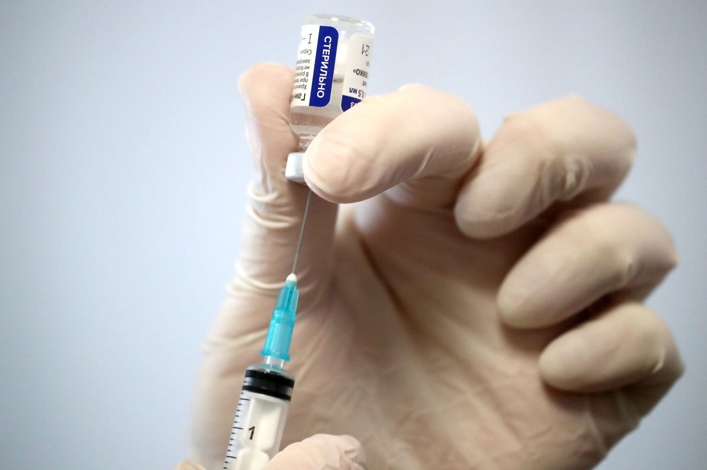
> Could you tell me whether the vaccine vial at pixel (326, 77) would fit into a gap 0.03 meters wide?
yes
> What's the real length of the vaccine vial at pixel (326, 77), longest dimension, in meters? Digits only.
0.04
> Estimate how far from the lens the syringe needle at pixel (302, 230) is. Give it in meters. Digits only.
0.15
